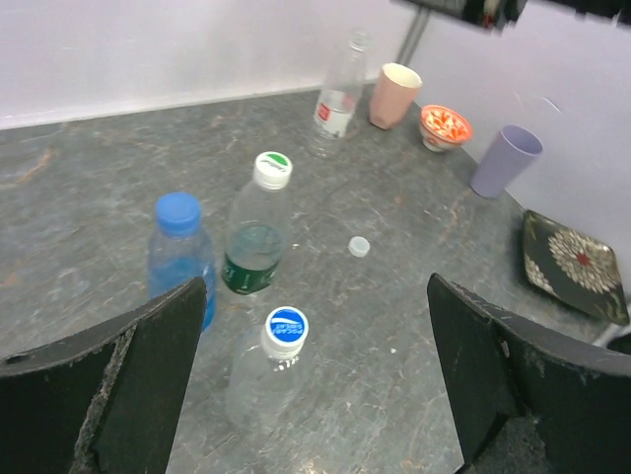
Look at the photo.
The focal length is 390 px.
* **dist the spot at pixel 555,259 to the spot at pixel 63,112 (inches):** 34.6
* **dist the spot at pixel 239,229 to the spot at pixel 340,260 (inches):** 9.3
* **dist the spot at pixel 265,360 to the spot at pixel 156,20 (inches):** 22.6
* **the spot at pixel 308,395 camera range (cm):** 44.9
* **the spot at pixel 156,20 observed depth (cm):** 59.5
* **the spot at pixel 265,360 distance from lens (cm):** 27.8
